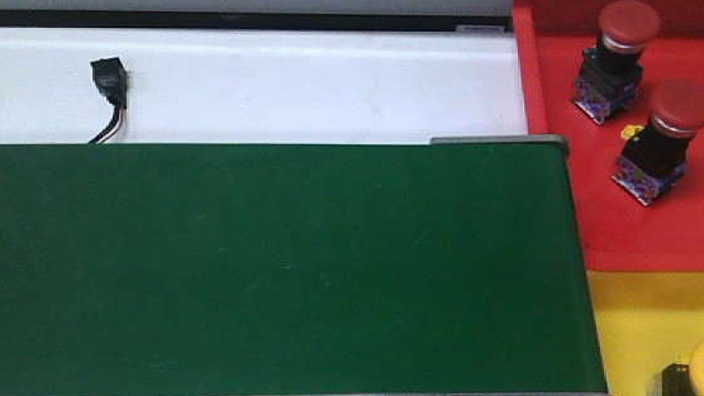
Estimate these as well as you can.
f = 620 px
(1) In standard image pixel coordinates, would the check x(the small black connector near (110,76)) > x(the red button near (684,104)) pass?
Solution: no
(2) To move the small black connector near (110,76) onto the spot of the red button near (684,104) by the shortest path, which way does it go in the image, left or right?
Solution: right
